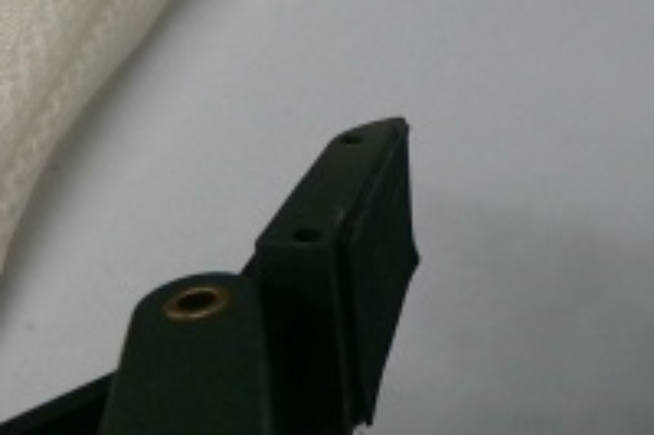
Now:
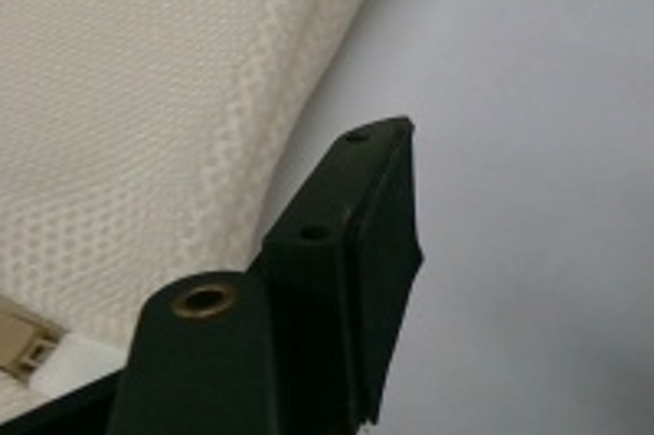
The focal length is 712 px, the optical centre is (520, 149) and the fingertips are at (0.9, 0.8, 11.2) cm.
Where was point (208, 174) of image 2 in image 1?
out of view
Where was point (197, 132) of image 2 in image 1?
out of view
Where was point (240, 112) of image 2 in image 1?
[17, 81]
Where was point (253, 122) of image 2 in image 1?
[28, 94]
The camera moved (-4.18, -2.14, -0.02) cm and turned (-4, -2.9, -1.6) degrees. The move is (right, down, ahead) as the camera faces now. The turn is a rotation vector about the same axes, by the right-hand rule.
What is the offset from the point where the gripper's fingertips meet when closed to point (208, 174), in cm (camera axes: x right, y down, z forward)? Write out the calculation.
Match in image 1: out of view, so can't triangulate
Depth by eye ≈ 16.5 cm
Right of the camera = (x − centre x) × depth ÷ focal length = (208 − 520) × 16.5 ÷ 712 = -7.2 cm
Down from the camera = (y − centre y) × depth ÷ focal length = (174 − 149) × 16.5 ÷ 712 = 0.6 cm
From the fingertips = (right, down, depth) − fingertips = (-7.2, 0.6, 16.5) − (0.9, 0.8, 11.2) = (-8.1, -0.2, 5.3) cm
Between the fingers? no
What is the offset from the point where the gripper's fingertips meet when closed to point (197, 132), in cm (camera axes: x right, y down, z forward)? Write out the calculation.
Match in image 1: out of view, so can't triangulate
Depth by eye ≈ 18.1 cm
Right of the camera = (x − centre x) × depth ÷ focal length = (197 − 520) × 18.1 ÷ 712 = -8.2 cm
Down from the camera = (y − centre y) × depth ÷ focal length = (132 − 149) × 18.1 ÷ 712 = -0.4 cm
From the fingertips = (right, down, depth) − fingertips = (-8.2, -0.4, 18.1) − (0.9, 0.8, 11.2) = (-9.1, -1.2, 6.9) cm
Between the fingers? no
